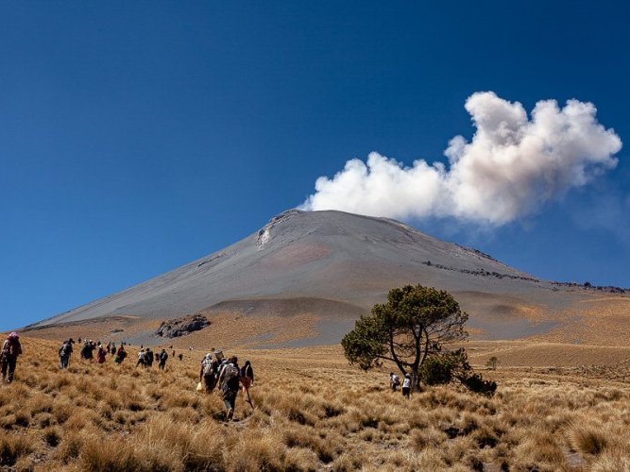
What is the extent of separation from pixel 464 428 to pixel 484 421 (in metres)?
0.62

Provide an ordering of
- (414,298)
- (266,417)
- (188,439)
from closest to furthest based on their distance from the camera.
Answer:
(188,439) < (266,417) < (414,298)

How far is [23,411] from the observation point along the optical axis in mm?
7818

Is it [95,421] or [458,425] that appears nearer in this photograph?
[95,421]

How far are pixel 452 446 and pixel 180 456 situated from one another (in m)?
5.19

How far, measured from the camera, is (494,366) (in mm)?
59190

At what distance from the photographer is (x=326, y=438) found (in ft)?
30.0

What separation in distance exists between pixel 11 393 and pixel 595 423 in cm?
1239

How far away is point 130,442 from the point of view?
6555mm

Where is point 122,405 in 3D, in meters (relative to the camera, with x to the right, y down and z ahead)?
(-4.20, 3.71, 9.77)

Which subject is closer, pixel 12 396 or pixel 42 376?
pixel 12 396

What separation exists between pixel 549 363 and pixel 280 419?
68669 mm

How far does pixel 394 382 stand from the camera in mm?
23270

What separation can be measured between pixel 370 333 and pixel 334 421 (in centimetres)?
1713

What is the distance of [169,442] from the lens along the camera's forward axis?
6.78m

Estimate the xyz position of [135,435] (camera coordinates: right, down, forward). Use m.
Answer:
(-2.80, 3.12, 6.99)

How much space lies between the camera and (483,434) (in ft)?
31.4

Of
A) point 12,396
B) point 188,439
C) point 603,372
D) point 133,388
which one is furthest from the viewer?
point 603,372

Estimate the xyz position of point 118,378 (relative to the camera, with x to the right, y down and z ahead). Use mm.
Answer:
(-6423, 4663, 14639)

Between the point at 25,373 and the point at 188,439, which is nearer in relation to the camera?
the point at 188,439

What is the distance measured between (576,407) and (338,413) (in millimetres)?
9689

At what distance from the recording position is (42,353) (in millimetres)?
24622

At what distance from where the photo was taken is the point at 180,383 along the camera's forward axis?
1621 centimetres
